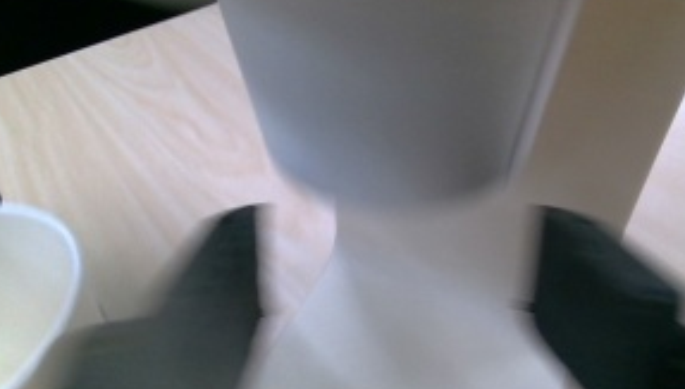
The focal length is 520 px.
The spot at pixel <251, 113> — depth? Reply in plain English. Measured from the camera, the spot at pixel <251, 113> is 34.2 centimeters away.
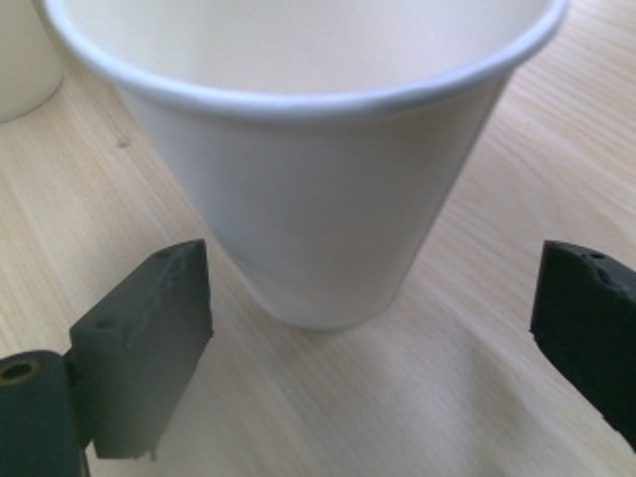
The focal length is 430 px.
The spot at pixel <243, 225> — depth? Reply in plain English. Measured from the camera, the spot at pixel <243, 225> is 8.0 centimeters away.
